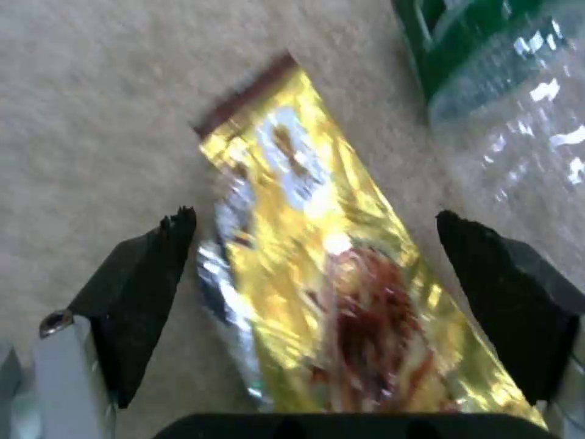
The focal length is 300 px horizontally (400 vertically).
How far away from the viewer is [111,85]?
135 mm

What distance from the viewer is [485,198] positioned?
13.9cm

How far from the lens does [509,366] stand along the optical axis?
86mm

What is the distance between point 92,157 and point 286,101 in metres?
0.084

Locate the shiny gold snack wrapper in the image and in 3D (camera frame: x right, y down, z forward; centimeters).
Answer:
(329, 255), at (1.3, 0.9, 10.4)

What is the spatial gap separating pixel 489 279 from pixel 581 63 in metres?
0.161

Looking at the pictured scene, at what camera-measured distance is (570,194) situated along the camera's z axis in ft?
0.476

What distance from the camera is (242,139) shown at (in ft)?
0.368

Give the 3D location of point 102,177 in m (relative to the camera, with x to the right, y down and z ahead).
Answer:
(-0.079, -0.014, 0.122)

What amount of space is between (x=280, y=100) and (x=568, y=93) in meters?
0.170

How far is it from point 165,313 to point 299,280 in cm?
4.6

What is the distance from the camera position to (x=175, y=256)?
0.105 metres

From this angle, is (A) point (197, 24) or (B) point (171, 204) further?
(A) point (197, 24)

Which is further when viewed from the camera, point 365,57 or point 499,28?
point 365,57

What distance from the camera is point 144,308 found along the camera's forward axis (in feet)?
0.282

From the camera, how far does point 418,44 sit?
13.0 centimetres

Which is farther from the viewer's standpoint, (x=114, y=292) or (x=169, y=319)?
(x=169, y=319)

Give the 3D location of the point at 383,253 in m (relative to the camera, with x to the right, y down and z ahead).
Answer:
(0.033, 0.009, 0.106)
